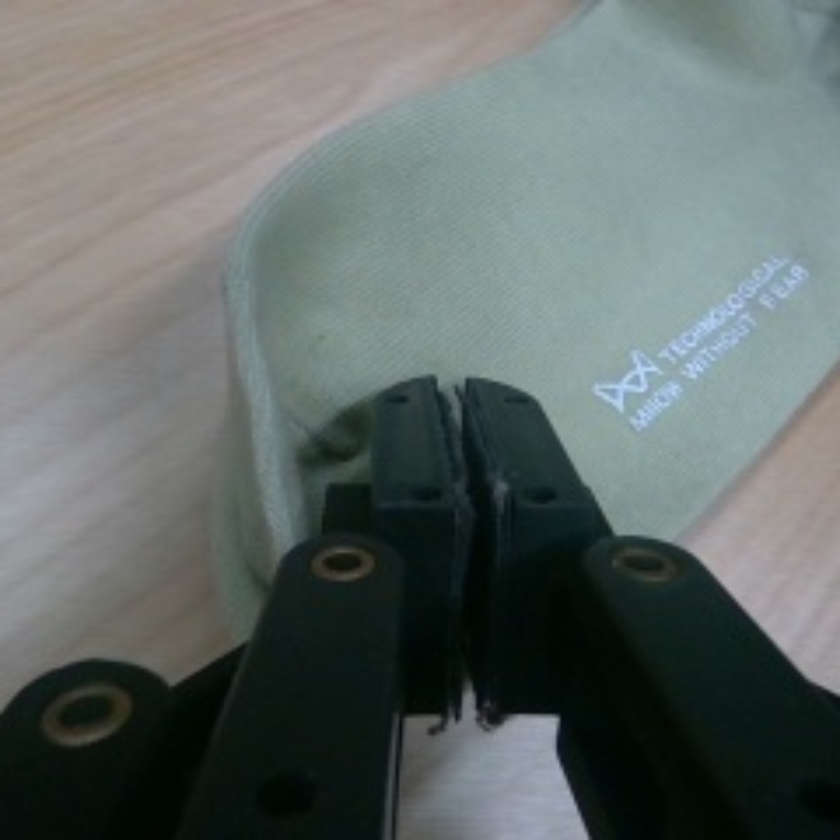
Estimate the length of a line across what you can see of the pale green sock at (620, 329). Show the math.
Actual size ≈ 7.5 cm
Edge pixels: (492, 73), (706, 501)
Size in the image = √((706 - 492)² + (501 - 73)²) = 479 px
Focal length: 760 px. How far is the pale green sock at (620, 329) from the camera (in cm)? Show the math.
Depth = focal length · actual size / size in the image = 760 · 7.5 / 479 = 11.9 cm
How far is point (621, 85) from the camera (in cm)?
13.4
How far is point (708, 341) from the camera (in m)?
0.116
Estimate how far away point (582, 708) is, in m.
0.070
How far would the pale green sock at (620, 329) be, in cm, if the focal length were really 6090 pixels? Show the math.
Depth = focal length · actual size / size in the image = 6090 · 7.5 / 479 = 95.4 cm
